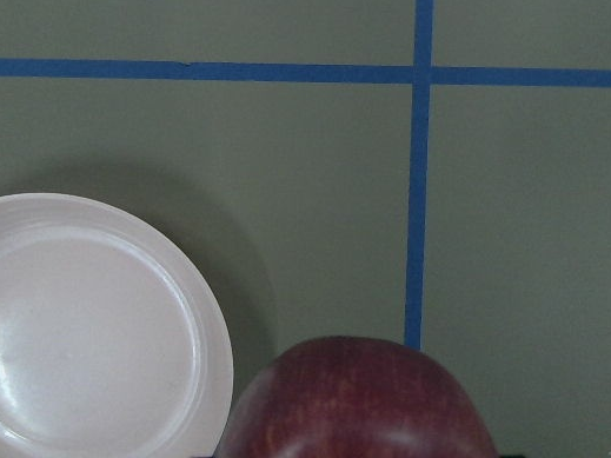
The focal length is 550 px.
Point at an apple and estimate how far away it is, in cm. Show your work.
Pixel: (337, 396)
Opposite edges: (240, 397), (467, 397)
Span in pixels = 467 - 240 = 227 px
Actual span ≈ 7.6 cm
Depth = focal length · actual span / span in pixels = 550 · 7.6 / 227 = 18.4 cm
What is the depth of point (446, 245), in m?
0.327
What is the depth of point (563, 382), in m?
0.337
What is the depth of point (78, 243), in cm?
31.4
